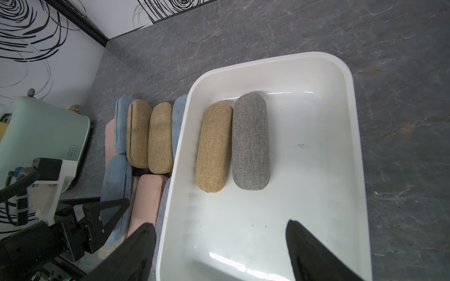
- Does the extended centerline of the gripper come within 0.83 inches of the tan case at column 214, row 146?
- Nope
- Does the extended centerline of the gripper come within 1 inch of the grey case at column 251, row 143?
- Nope
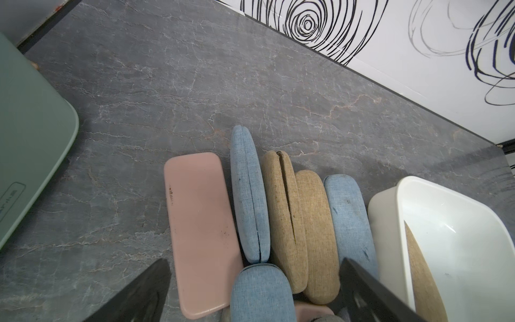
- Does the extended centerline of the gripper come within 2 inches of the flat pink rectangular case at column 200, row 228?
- Nope
